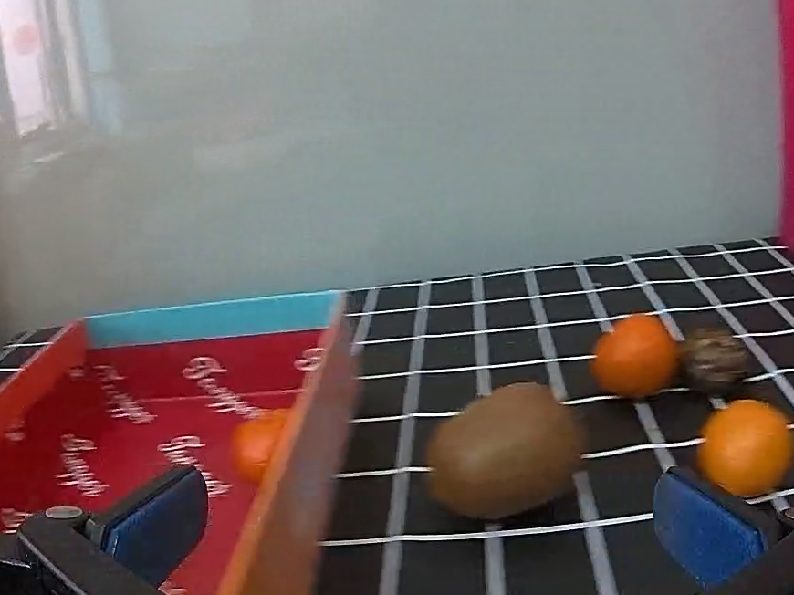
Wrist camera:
The dark brown fruit located at (512, 450) sits 25 cm from the camera.
The estimated width of the dark brown fruit located at (512, 450) is 7 cm.
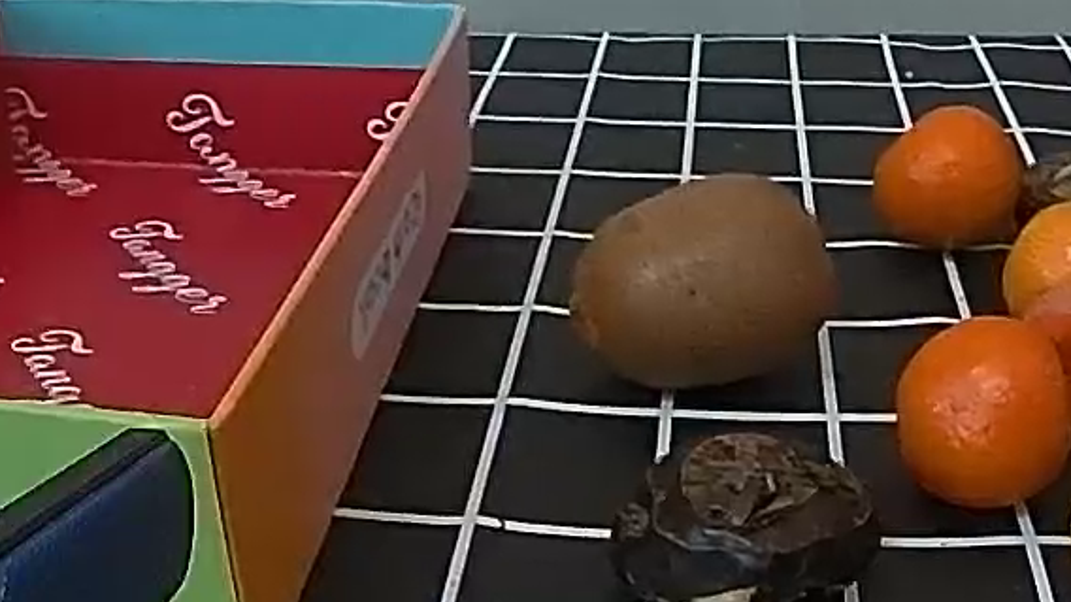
The box located at (68, 221) sits 42 cm from the camera.
The estimated width of the kiwi located at (708, 282) is 6 cm.
